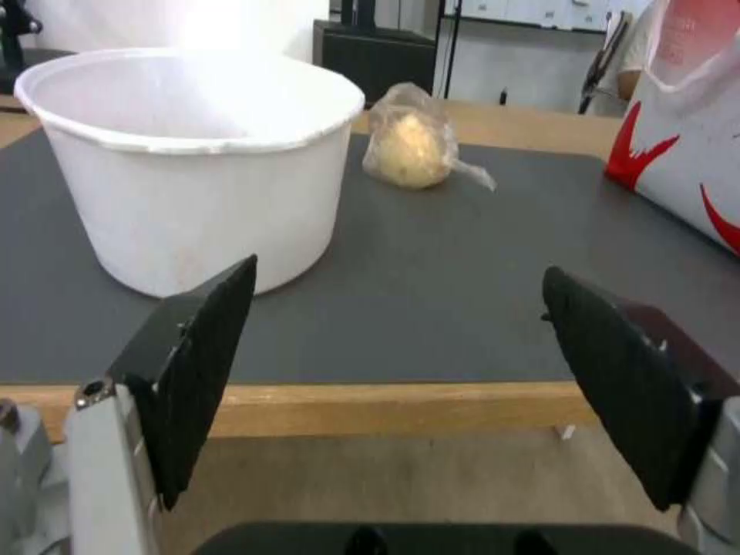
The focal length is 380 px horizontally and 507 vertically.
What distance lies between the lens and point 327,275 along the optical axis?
29.8 cm

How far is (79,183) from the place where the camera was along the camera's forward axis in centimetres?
22.6

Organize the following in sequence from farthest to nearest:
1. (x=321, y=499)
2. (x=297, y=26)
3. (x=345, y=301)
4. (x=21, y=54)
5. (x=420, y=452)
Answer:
(x=420, y=452)
(x=321, y=499)
(x=297, y=26)
(x=21, y=54)
(x=345, y=301)

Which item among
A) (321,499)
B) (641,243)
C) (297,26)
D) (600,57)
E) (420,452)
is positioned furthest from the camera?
(600,57)

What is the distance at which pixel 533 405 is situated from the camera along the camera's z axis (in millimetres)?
245

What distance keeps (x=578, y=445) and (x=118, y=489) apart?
1376 millimetres

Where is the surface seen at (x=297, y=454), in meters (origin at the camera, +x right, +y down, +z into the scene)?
(-0.205, 0.376, 1.061)

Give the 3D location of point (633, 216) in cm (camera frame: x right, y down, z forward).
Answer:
(32.2, -5.7, 44.9)

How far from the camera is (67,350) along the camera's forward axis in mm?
215

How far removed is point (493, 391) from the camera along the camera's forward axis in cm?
23.8

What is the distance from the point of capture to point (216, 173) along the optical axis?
0.21 meters

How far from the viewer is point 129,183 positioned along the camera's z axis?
20.7cm

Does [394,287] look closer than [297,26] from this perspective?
Yes

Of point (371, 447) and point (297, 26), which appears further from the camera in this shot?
point (371, 447)

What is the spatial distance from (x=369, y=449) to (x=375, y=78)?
78.5cm

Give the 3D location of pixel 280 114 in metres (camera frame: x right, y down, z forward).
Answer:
(-0.090, -0.125, 0.376)

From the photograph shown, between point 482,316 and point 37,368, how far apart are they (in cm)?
28.3

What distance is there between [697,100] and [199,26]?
2.587ft

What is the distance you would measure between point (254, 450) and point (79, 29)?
2.761ft

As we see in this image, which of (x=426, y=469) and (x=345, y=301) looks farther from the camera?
(x=426, y=469)

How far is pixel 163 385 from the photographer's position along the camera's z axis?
0.08 meters

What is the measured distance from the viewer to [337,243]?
334 millimetres

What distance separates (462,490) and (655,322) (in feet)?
3.48
